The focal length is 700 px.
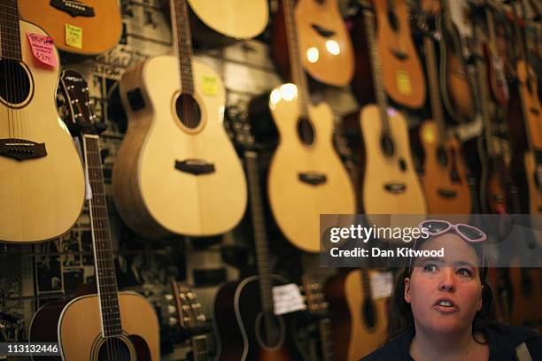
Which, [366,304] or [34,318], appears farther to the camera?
[366,304]

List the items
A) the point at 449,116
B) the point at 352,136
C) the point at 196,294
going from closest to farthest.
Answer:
the point at 196,294, the point at 352,136, the point at 449,116

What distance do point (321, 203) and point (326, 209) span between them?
1.36 feet

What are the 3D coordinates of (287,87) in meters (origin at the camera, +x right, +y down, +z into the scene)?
(0.06, -0.34, 2.56)

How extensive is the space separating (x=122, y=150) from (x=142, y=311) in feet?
1.63

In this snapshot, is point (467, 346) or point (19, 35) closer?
point (467, 346)

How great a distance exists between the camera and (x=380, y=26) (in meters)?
3.14

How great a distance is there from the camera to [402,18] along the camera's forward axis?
3324mm

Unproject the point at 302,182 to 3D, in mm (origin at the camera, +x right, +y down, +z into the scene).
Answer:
(107, 8, 2393)

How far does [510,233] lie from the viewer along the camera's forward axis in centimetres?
128

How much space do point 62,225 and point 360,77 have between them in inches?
65.8

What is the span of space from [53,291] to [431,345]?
1.18 metres

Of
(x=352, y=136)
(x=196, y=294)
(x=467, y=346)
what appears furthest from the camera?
(x=352, y=136)

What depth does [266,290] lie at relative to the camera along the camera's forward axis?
7.36ft

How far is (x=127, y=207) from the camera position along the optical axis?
81.1 inches

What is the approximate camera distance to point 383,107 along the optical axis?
115 inches

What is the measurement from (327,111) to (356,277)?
628 millimetres

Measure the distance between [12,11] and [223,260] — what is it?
43.1 inches

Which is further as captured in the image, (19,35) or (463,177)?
(463,177)

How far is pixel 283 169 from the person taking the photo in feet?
7.80

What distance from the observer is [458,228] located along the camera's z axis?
1249mm

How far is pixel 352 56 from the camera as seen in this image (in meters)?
2.97

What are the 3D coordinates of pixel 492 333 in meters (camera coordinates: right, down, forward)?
(0.40, 0.27, 1.26)
